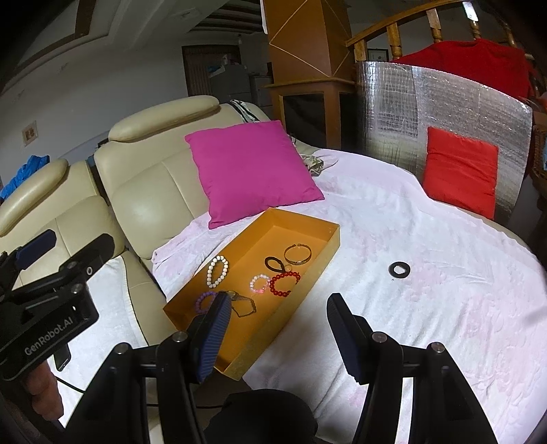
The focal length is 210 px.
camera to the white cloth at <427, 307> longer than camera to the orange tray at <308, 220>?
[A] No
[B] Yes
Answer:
A
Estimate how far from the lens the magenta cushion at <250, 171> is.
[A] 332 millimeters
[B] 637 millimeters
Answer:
B
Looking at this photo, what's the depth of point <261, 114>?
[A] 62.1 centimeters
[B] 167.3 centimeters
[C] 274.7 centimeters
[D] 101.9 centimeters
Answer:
D
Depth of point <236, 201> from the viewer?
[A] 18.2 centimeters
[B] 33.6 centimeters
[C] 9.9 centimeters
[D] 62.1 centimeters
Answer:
D
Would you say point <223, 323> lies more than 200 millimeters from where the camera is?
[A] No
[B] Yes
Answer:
A
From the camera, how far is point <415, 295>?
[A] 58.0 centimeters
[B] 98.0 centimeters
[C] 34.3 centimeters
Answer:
C
